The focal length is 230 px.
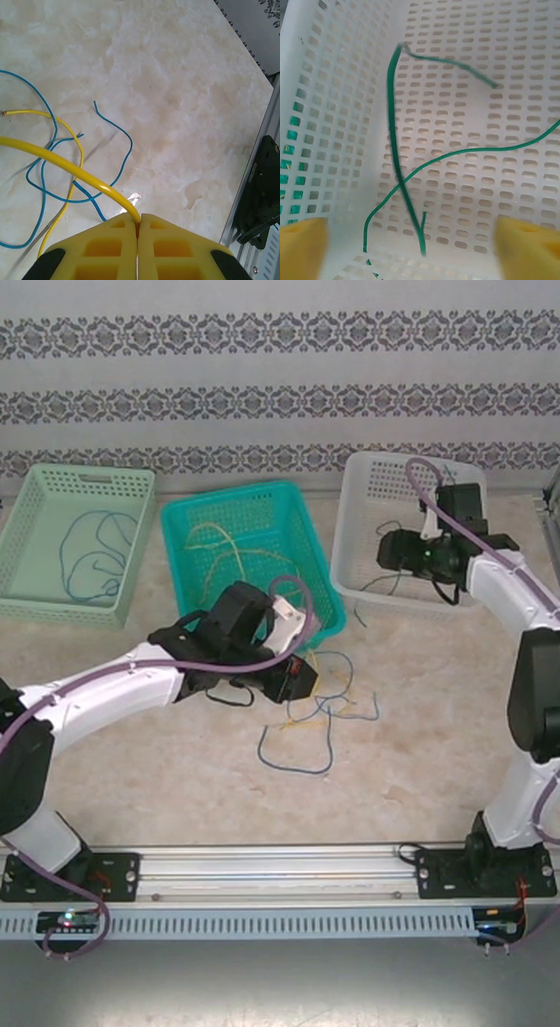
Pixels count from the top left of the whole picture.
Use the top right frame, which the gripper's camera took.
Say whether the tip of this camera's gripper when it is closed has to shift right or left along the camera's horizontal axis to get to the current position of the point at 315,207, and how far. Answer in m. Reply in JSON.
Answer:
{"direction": "left", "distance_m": 0.079}

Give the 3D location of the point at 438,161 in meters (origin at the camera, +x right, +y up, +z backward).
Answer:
(0.017, -0.020, -0.213)

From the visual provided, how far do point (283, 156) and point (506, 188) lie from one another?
174mm

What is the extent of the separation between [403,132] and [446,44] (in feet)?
0.326

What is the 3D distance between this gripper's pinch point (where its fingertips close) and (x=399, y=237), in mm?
132

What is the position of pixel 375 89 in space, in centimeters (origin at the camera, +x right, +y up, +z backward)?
(-4.4, 5.0, -22.7)

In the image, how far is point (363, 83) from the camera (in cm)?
21.3

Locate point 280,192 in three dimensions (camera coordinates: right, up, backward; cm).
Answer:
(-9.8, -3.7, -15.5)

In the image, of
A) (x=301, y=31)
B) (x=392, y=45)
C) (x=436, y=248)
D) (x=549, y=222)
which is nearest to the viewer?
(x=301, y=31)

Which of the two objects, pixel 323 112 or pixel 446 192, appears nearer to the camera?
pixel 323 112

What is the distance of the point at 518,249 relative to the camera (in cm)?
7.5

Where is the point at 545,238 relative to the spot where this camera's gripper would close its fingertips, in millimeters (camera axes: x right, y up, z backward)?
(43, 5, 20)

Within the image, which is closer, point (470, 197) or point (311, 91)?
point (311, 91)

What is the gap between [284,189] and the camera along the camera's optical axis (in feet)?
0.504

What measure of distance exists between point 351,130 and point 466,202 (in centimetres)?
11.9

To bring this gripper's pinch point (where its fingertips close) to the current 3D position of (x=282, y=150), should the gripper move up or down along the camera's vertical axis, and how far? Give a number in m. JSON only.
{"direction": "up", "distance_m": 0.029}

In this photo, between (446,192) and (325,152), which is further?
(446,192)

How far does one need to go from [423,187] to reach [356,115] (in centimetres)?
9.0

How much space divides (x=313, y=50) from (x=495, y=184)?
0.594 feet

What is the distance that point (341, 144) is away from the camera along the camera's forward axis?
7.69 inches

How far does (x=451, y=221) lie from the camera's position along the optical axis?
0.656ft

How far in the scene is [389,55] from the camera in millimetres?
238

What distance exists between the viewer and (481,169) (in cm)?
20.2

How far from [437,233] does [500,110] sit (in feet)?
0.402

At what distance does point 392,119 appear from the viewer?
23.2 cm

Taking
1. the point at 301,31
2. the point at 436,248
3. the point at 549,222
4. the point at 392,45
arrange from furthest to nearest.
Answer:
the point at 392,45, the point at 436,248, the point at 549,222, the point at 301,31

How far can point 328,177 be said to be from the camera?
18.5cm
